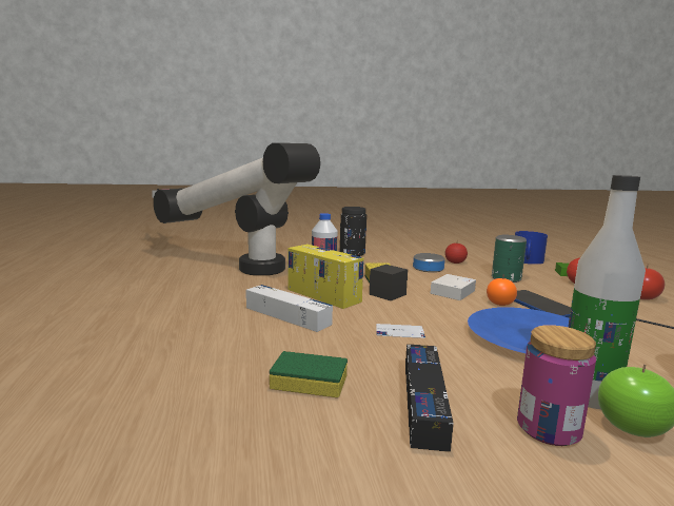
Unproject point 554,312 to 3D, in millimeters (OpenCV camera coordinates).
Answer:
(442, 121, 932)

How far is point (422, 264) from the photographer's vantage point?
48.29 inches

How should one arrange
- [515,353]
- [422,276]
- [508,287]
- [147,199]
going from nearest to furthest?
[515,353] → [508,287] → [422,276] → [147,199]

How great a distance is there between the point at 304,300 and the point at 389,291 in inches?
8.57

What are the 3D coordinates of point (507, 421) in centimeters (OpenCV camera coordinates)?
(21.2, 20.9, 57.3)

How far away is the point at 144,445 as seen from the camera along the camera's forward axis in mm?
508

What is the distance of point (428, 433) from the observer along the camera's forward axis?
0.509m

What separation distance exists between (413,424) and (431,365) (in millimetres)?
135

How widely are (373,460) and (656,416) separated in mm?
321

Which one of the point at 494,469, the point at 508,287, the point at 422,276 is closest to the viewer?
the point at 494,469

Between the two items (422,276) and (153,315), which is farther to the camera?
(422,276)

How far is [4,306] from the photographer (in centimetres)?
90.3

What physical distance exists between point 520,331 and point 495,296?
13.6 centimetres

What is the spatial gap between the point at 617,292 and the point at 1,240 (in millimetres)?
1657

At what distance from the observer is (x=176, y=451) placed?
499 millimetres

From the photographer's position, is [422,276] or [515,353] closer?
[515,353]

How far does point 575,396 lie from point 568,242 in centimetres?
130.9

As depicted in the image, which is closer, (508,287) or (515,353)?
(515,353)

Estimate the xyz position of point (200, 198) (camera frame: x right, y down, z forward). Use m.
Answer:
(-0.353, -0.140, 1.188)

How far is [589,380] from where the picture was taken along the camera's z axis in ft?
1.665

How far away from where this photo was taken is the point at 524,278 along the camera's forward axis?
119.5cm

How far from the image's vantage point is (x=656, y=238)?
1.795 m

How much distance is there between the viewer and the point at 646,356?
0.763 metres
